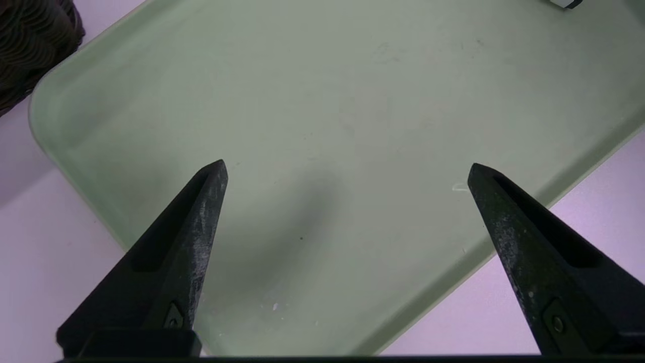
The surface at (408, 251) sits 22 centimeters from the camera.
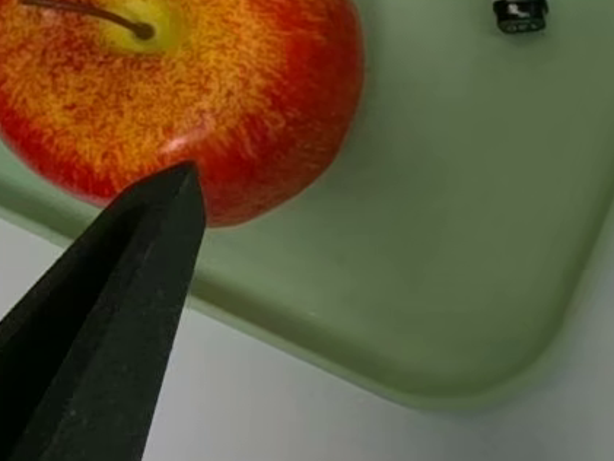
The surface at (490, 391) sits 23 centimeters from the camera.
